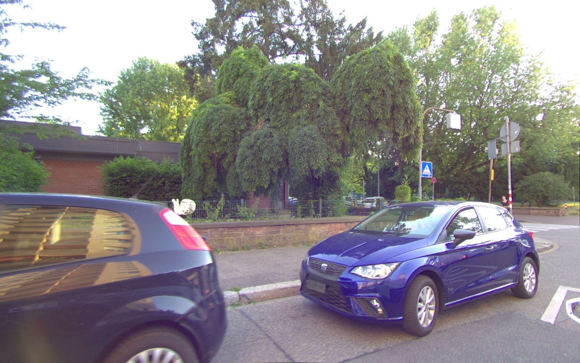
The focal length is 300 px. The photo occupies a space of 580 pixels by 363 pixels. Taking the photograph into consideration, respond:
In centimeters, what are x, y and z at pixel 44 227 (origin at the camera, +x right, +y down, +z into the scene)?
(-225, 39, 271)

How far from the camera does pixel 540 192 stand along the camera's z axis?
78.5 ft

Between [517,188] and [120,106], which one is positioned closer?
[517,188]

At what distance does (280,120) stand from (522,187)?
80.0ft

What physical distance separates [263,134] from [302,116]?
1210 millimetres

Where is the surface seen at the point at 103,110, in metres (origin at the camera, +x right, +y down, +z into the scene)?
(-28.50, -10.64, 44.89)

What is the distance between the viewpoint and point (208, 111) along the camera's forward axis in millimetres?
9252

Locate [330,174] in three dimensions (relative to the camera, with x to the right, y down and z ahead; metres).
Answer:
(1.34, -0.32, 10.54)

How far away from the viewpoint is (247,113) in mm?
9475

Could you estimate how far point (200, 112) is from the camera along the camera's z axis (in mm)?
9474

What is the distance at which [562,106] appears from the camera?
2456 cm

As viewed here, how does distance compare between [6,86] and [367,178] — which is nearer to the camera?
[6,86]

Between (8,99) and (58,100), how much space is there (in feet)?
6.13

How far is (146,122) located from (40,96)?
4146cm

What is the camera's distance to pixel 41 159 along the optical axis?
13695 millimetres

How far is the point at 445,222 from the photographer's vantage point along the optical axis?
379 centimetres

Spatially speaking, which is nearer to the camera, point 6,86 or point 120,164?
point 6,86

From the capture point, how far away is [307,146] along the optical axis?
7910 millimetres

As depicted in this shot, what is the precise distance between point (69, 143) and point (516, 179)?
31.2 m

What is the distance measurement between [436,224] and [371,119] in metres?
5.02

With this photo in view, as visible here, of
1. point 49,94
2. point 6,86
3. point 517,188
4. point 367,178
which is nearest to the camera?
point 6,86

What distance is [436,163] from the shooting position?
29.2 metres

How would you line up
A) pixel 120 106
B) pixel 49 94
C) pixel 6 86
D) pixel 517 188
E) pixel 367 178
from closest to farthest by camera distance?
pixel 6 86, pixel 49 94, pixel 517 188, pixel 367 178, pixel 120 106
